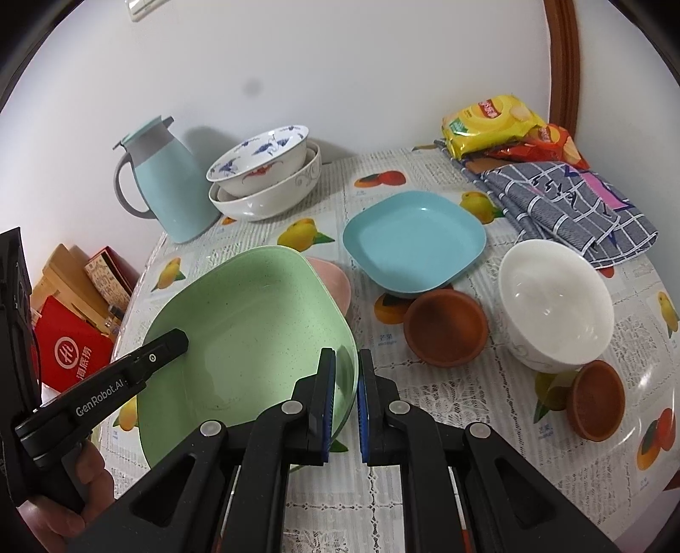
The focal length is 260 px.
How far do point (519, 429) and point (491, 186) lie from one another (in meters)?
0.297

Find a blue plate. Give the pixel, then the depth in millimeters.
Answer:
[412,243], 290 millimeters

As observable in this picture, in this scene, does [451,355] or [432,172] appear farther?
[432,172]

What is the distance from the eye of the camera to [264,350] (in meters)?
0.153

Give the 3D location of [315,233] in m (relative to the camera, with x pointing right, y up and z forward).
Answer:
(-0.038, 0.075, 0.337)

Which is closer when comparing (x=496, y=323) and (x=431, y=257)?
(x=496, y=323)

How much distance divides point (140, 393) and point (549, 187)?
1.597 feet

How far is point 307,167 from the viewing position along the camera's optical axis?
33.4 cm

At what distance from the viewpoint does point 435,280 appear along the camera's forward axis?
0.252 meters

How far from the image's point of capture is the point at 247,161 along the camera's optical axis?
1.378ft

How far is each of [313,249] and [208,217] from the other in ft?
0.817

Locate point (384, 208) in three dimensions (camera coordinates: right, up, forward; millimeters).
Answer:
(49, 102, 314)

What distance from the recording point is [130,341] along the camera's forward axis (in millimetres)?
308

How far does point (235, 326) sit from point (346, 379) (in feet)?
0.306

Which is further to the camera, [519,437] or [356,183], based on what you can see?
[356,183]

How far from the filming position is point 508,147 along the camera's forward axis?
33.8 centimetres

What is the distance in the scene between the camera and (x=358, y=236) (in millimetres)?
306

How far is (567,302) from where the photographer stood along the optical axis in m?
0.192

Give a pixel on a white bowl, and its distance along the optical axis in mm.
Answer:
(553, 302), 204 mm

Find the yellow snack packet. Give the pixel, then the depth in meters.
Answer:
(489, 123), 0.314 meters

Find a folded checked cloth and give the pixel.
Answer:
[570,204]

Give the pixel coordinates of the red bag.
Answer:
(68,353)
